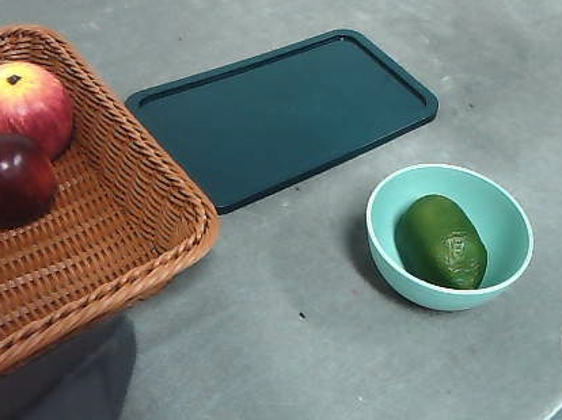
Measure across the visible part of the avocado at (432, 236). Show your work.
True size ~ 7.2 cm
Edges: (399, 220), (486, 264)
Size in pixels = sqrt((486 - 399)**2 + (264 - 220)**2) = 97 px
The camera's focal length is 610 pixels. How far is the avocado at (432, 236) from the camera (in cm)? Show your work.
Distance = focal length * true size / size in pixels = 610 * 7.2 / 97 = 45.3 cm
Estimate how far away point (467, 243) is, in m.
0.440
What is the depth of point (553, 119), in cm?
62.5
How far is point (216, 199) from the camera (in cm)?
49.5
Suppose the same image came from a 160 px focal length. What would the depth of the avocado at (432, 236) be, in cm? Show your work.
Distance = focal length * true size / size in pixels = 160 * 7.2 / 97 = 11.9 cm
